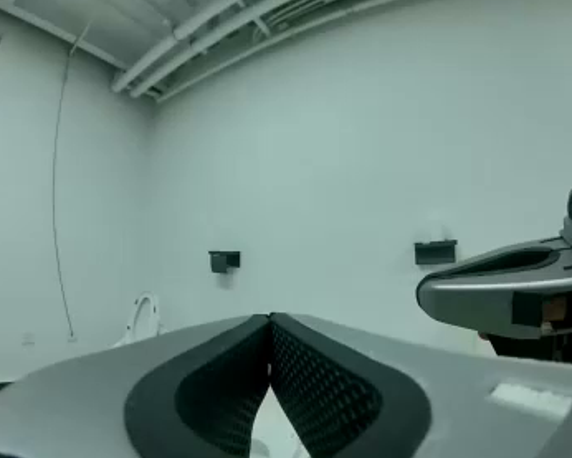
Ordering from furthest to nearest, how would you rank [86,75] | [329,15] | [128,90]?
1. [128,90]
2. [86,75]
3. [329,15]

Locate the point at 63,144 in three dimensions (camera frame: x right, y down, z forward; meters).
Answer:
(-1.842, -0.628, 1.543)

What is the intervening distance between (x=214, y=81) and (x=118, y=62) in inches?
40.03

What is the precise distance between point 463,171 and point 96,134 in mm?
2718

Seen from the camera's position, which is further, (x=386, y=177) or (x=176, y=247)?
(x=176, y=247)

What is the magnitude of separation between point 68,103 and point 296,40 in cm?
201.4

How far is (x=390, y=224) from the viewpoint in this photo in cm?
115.6

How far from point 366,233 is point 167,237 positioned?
1563mm

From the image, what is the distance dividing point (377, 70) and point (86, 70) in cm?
252.4

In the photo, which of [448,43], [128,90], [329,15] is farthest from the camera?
[128,90]

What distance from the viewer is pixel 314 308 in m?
1.314

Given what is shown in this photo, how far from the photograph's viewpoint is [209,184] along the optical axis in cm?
177.0

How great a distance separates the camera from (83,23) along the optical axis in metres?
1.362

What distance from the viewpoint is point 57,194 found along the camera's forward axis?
1527mm

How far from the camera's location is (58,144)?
150.9 cm

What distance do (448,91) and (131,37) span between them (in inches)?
104.82

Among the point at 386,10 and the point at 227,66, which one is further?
the point at 227,66

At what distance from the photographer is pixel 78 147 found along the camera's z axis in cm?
165.6

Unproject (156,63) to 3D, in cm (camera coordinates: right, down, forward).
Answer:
(-122.4, -151.7, 183.1)

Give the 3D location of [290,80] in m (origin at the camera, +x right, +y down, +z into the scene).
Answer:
(0.035, -1.001, 1.489)

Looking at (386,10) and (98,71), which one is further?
(98,71)

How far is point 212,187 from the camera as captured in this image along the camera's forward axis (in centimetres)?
174.6

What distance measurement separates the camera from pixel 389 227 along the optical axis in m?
1.160
